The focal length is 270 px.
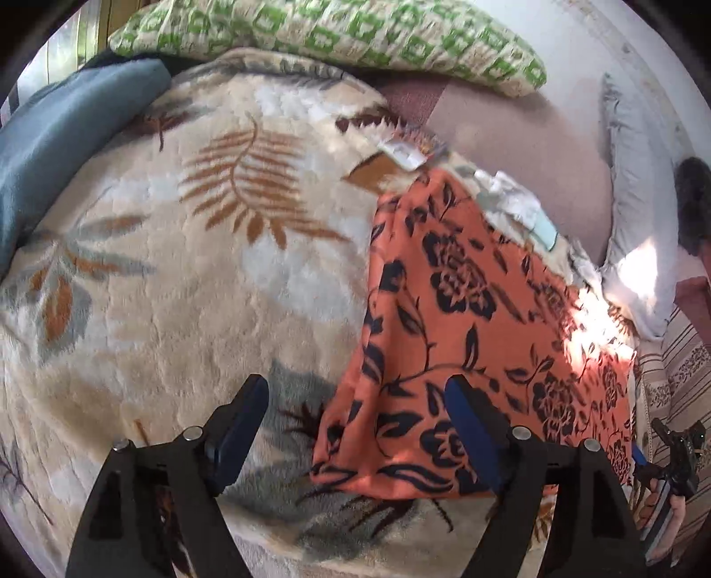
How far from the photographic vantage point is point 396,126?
0.312 m

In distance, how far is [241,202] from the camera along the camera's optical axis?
0.187 m

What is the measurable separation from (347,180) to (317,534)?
0.281 metres

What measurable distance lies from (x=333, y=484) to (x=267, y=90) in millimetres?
411

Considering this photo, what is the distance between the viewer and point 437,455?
0.433 ft

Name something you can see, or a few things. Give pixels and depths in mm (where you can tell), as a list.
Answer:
- green patterned pillow (337, 35)
- leaf-patterned blanket (186, 284): 147 mm
- small printed packet (410, 148): 301 mm
- orange floral cloth (449, 337)

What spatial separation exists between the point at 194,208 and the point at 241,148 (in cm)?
8.7

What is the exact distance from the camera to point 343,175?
243mm

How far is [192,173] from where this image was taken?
0.180 m

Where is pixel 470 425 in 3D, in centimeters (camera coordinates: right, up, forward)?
(4.2, -4.3, 8.4)

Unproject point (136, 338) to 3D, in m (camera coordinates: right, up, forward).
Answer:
(-0.127, -0.019, 0.121)

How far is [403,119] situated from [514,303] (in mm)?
313

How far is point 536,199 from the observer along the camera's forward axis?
34.9 cm

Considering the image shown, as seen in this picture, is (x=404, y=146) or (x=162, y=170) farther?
(x=404, y=146)

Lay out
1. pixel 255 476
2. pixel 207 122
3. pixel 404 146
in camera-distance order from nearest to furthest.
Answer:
1. pixel 255 476
2. pixel 207 122
3. pixel 404 146

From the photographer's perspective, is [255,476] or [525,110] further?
[525,110]

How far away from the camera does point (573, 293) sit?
0.989 feet

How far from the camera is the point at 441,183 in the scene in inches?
9.20
